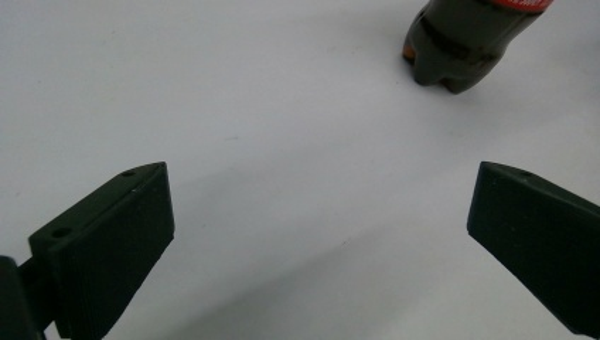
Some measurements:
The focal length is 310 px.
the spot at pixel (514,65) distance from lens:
24.7 cm
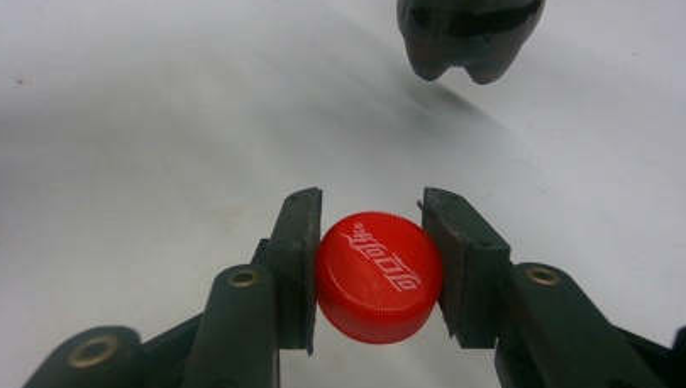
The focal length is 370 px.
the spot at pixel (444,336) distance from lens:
14.7 cm
